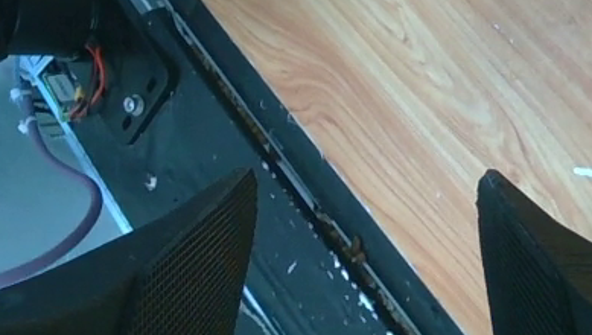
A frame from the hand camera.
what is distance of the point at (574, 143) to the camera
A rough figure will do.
Around 275 mm
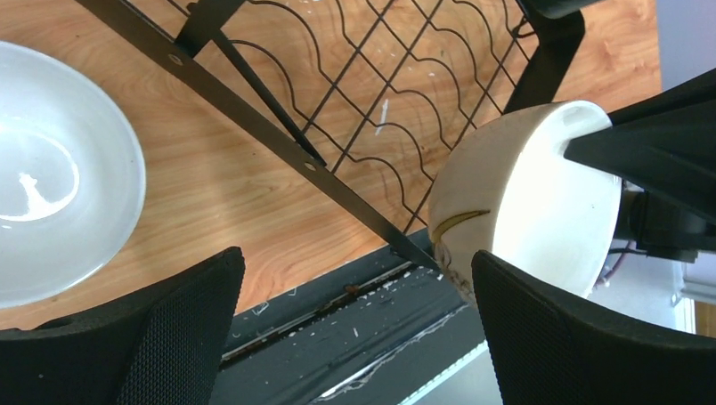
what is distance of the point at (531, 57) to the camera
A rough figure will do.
Around 407 mm
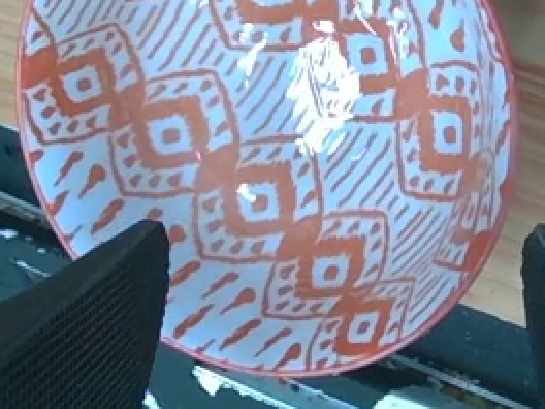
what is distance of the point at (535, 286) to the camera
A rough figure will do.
Around 127 mm
